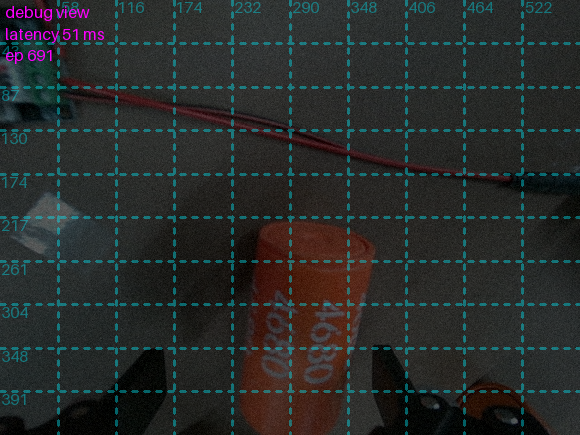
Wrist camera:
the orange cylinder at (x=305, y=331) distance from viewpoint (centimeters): 12.4
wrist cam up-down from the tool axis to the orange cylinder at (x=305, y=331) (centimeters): 2.7 up
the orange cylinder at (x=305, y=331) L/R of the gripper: right
